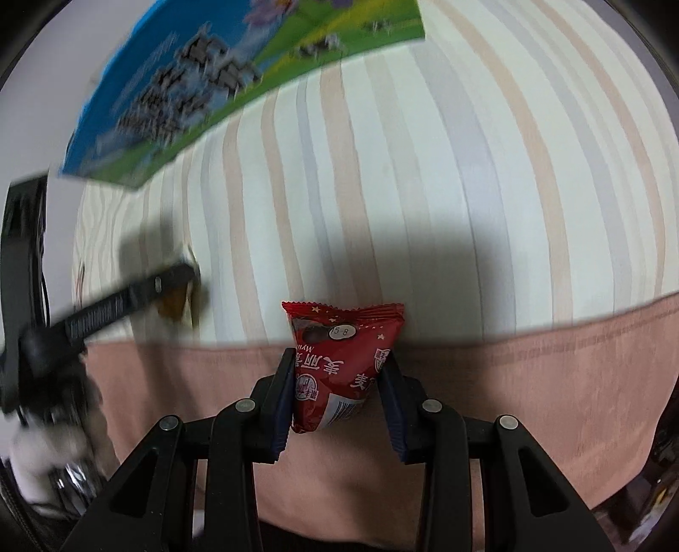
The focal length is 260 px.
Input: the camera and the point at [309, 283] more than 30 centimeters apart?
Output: no
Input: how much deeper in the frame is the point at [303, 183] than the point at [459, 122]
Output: approx. 3.9 centimeters
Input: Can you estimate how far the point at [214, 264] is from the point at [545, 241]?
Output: approx. 21.5 centimeters
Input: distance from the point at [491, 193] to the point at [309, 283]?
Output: approx. 11.3 centimeters
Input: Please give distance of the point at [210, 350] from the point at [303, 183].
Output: approx. 14.8 centimeters
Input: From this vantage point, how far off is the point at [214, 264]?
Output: approx. 18.2 centimeters
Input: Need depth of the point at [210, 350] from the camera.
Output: approx. 19.2 centimeters
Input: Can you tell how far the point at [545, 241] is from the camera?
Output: approx. 10.2 centimeters
